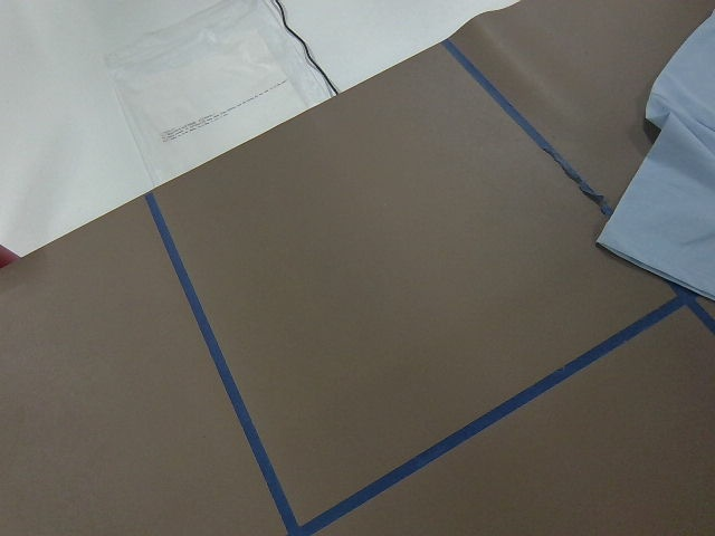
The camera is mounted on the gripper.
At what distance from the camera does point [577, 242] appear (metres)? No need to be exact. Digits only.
0.51
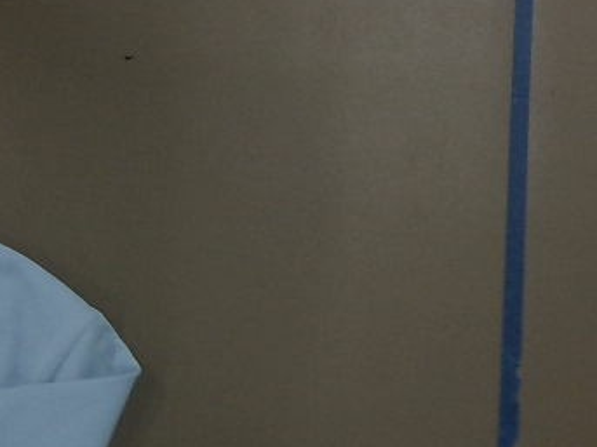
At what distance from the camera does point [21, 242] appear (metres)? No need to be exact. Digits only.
0.41
